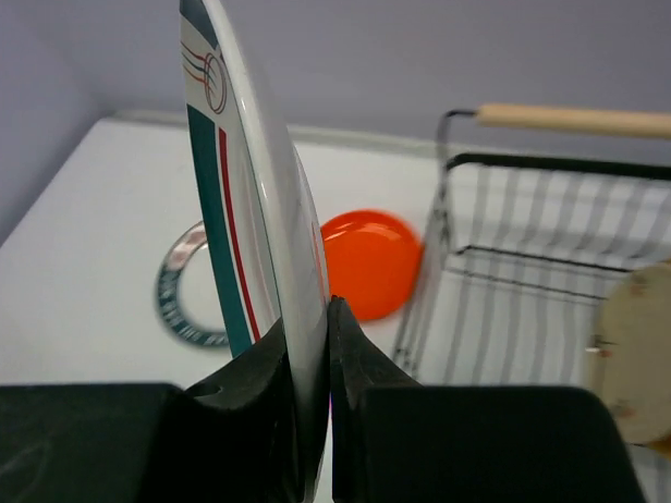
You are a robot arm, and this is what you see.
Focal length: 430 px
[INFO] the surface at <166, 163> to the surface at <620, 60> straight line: 63.2 cm
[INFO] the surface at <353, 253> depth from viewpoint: 53.5 cm
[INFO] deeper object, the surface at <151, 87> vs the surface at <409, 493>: The surface at <151, 87>
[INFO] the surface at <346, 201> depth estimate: 58.2 cm
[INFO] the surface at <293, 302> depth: 10.2 cm
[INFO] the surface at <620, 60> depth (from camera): 43.4 cm
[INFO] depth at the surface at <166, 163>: 70.5 cm
